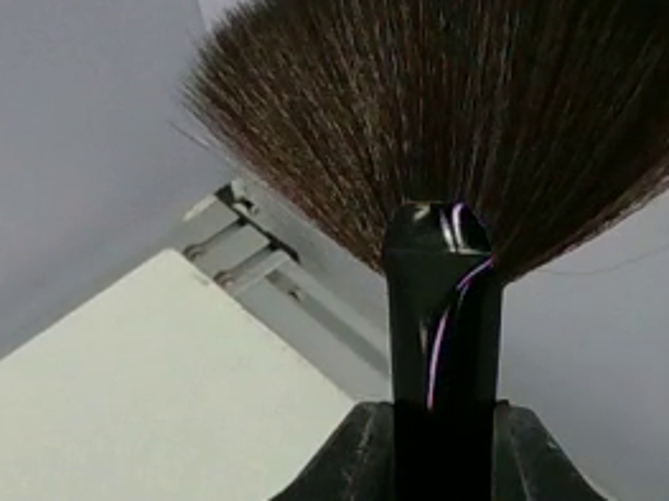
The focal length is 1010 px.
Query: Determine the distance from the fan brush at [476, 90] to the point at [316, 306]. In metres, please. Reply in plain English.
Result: The point at [316, 306] lies at a distance from the fan brush at [476, 90] of about 0.413 m.
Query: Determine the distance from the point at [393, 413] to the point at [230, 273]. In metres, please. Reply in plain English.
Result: The point at [230, 273] lies at a distance from the point at [393, 413] of about 0.426 m.
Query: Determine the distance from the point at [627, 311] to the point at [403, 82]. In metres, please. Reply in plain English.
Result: The point at [403, 82] lies at a distance from the point at [627, 311] of about 0.270 m.
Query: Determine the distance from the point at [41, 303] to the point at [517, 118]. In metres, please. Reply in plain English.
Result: The point at [517, 118] lies at a distance from the point at [41, 303] of about 0.462 m.
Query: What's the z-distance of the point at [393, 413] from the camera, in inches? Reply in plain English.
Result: The range from the camera to the point at [393, 413] is 5.5 in.
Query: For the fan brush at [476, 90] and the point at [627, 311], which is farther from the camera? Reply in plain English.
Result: Between the fan brush at [476, 90] and the point at [627, 311], the more distant from the lens is the point at [627, 311].
